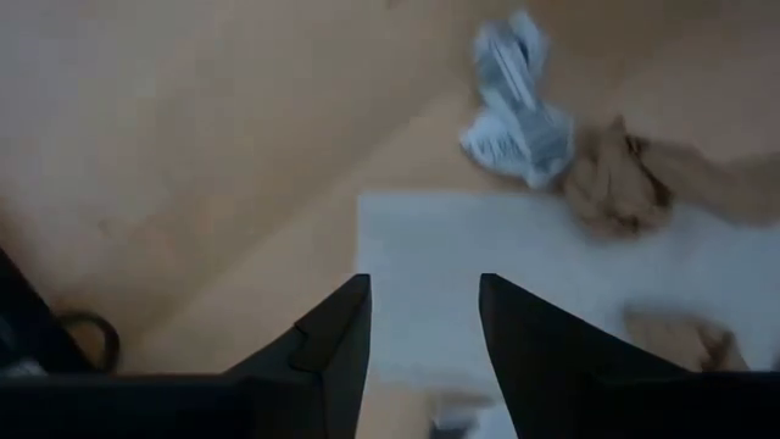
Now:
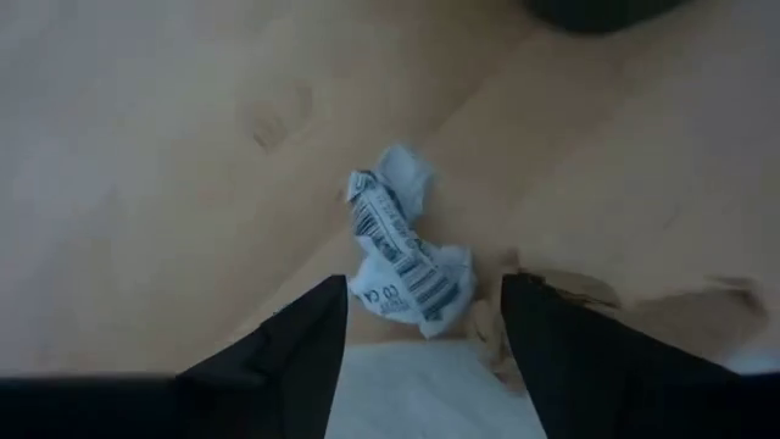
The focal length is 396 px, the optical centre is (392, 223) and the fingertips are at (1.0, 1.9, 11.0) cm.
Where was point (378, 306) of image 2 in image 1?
[491, 157]
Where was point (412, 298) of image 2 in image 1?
[528, 148]
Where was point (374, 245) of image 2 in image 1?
[501, 98]
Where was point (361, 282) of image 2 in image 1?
[476, 134]
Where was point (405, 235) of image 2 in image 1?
[532, 91]
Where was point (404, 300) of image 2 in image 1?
[517, 151]
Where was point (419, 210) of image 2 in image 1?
[539, 73]
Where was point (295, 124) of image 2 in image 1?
out of view
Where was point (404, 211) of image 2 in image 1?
[529, 70]
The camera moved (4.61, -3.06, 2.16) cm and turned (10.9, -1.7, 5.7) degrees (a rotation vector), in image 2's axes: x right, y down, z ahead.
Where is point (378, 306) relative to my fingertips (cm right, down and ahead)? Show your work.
Same point in image 1: (491, 157)
Lens distortion: small
With the camera's turn undone = (491, 157) rotated by (-10.9, 1.7, -5.7) degrees = (499, 223)
Parallax in x = 499 − 378 = 121 px
Pixels from centre = 499 − 392 = 107 px
Depth = (focal length × move right − pixels from centre × move ahead) / parallax = (396 × 4.61 − 107 × 2.16) / 121 = (1825.56 − 231.12) / 121 = 1594.44 / 121 = 13.2 cm
Right of the camera = (x − centre x) × depth / focal length = (378 − 392) × 13.2 / 396 = -0.5 cm
Down from the camera = (y − centre y) × depth / focal length = (306 − 223) × 13.2 / 396 = 2.8 cm
Offset = (right, down, depth) − fingertips = (-0.5, 2.8, 13.2) − (1.0, 1.9, 11.0) = (-1.5, 0.9, 2.2) cm
Between the fingers? no
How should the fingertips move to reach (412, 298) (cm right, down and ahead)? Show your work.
Same point in image 1: (528, 148)
Lens distortion: small
With the camera's turn undone = (528, 148) rotated by (-10.9, 1.7, -5.7) degrees = (534, 210)
Parallax in x = 534 − 412 = 122 px
Pixels from centre = 534 − 392 = 142 px
Depth = (focal length × move right − pixels from centre × move ahead) / parallax = (396 × 4.61 − 142 × 2.16) / 122 = (1825.56 − 306.72) / 122 = 1518.84 / 122 = 12.4 cm
Right of the camera = (x − centre x) × depth / focal length = (412 − 392) × 12.4 / 396 = 0.6 cm
Down from the camera = (y − centre y) × depth / focal length = (298 − 223) × 12.4 / 396 = 2.3 cm
Offset = (right, down, depth) − fingertips = (0.6, 2.3, 12.4) − (1.0, 1.9, 11.0) = (-0.4, 0.4, 1.4) cm
Between the fingers? maybe
